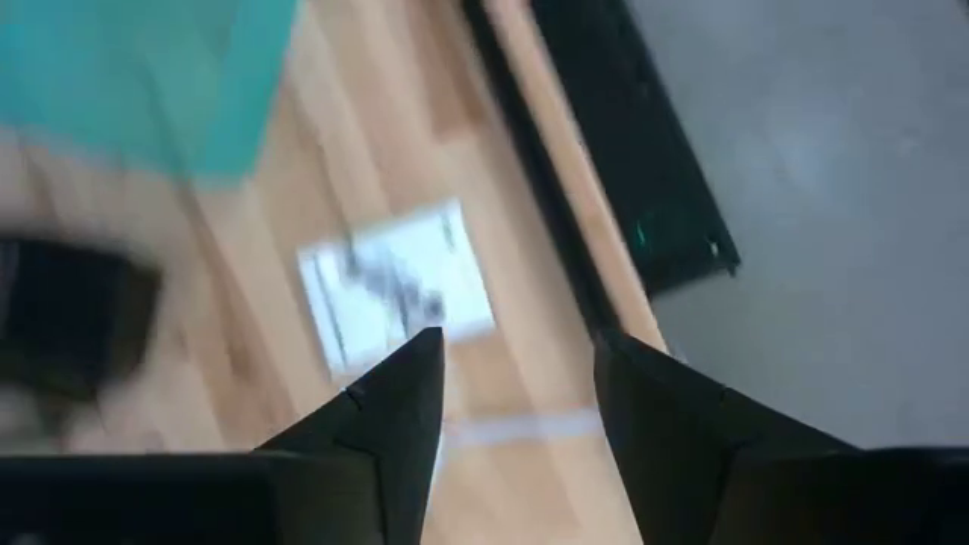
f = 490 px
Relative to the TCP, is the white printed card at 397,295 off to the right?
no

